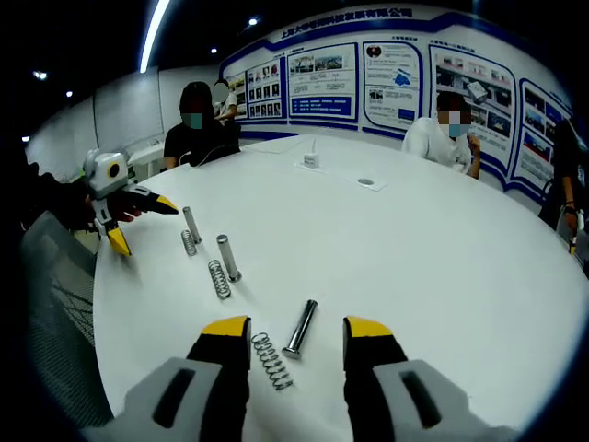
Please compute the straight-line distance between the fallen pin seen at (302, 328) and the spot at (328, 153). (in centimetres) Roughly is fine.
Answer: About 67 cm.
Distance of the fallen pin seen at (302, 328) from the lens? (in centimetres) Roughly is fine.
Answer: About 15 cm.
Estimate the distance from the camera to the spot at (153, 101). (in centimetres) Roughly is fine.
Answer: About 262 cm.
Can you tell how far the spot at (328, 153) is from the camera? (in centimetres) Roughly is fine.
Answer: About 69 cm.
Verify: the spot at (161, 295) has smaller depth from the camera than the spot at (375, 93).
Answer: Yes.
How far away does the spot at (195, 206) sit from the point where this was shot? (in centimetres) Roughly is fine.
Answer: About 36 cm.
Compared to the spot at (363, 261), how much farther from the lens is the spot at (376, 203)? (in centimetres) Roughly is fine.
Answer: About 13 cm.
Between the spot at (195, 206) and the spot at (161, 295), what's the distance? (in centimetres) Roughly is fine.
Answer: About 23 cm.
